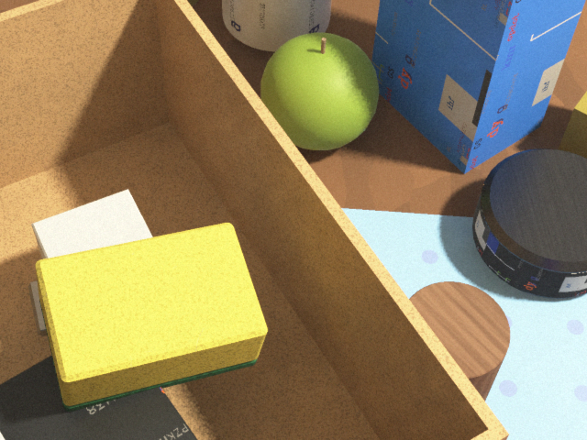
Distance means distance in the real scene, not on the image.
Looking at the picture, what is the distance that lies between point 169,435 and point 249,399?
8.5cm

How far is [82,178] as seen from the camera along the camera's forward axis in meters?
0.57

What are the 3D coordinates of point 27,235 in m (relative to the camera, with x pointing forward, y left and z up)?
(0.548, 0.147, -0.008)

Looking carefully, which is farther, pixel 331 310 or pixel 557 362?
pixel 557 362

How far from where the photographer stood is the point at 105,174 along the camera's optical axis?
1.884 ft

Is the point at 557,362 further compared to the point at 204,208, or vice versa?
the point at 204,208

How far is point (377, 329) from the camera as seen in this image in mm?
424

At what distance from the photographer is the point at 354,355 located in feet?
1.53

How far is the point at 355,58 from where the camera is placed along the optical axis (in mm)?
558

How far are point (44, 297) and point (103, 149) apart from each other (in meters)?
0.20

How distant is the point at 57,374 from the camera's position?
16.29 inches

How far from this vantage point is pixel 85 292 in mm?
407

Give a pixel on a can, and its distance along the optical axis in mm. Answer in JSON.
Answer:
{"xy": [552, 223], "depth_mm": 524}

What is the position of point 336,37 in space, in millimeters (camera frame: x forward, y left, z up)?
(568, -25, 106)

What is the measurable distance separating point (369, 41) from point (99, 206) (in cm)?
24.2

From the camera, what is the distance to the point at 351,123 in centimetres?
55.8

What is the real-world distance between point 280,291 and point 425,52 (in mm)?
161

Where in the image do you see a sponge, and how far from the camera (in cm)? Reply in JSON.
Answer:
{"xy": [149, 314], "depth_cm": 40.7}
